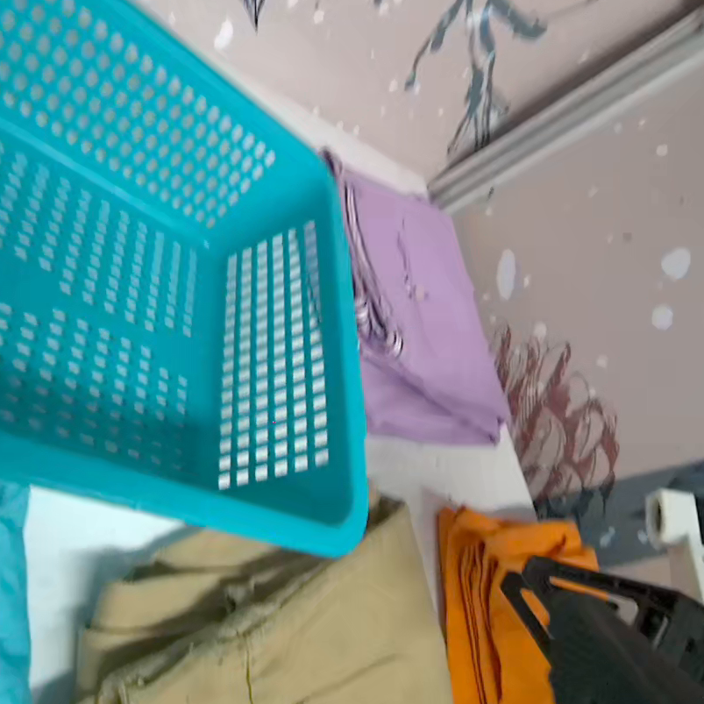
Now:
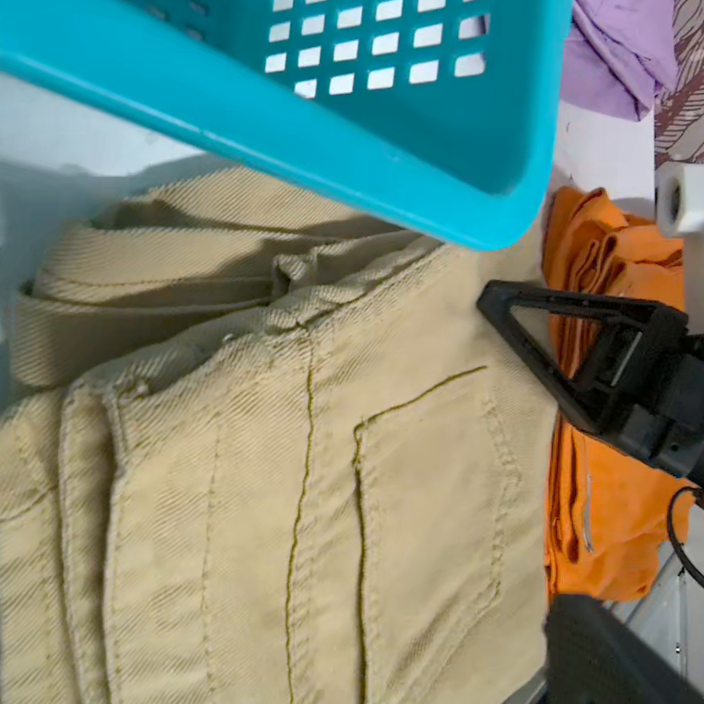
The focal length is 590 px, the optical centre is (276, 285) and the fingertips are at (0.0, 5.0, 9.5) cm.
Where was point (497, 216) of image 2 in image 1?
[338, 535]
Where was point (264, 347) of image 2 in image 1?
[215, 651]
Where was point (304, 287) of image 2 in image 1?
[244, 606]
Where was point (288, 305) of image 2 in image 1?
[233, 620]
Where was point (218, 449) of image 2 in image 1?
out of view
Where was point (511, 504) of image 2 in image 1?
out of view
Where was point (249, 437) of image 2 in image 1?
out of view
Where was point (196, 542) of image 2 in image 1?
out of view
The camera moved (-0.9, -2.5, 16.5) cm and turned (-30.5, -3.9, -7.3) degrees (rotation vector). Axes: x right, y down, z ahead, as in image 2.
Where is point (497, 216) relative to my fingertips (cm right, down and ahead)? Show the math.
In image 1: (338, 535)
Lens distortion: small
Corrected for the turn = (338, 535) rotated by (30.5, 3.9, 7.3) degrees = (363, 216)
Disparity in x = 363 - 497 = -134 px
Pixels from centre = 363 - 276 = 87 px
Depth = (focal length × move right - pixels from centre × move ahead) / disparity = (590 × (-0.9) - 87 × 16.5) / (-134) = (-531 - 1435.5) / (-134) = -1966.5 / (-134) = 14.7 cm
Right of the camera = (x - centre x) × depth / focal length = (497 - 276) × 14.7 / 590 = 5.5 cm
Down from the camera = (y - centre y) × depth / focal length = (216 - 285) × 14.7 / 590 = -1.7 cm
From the fingertips = (right, down, depth) - fingertips = (5.5, -1.7, 14.7) - (0.0, 5.0, 9.5) = (5.5, -6.7, 5.2) cm
Would closing now pinch that exact spot? no
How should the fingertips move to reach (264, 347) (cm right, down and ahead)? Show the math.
In image 1: (215, 651)
Lens distortion: small, but non-square pixels can throw off triangulation
Depth by eye ≈ 19.6 cm
Right of the camera ≈ -0.4 cm
Down from the camera ≈ 1.9 cm
From the fingertips = (right, down, depth) - fingertips = (-0.4, 1.9, 19.6) - (0.0, 5.0, 9.5) = (-0.4, -3.1, 10.1) cm
Would closing now pinch that exact spot? no
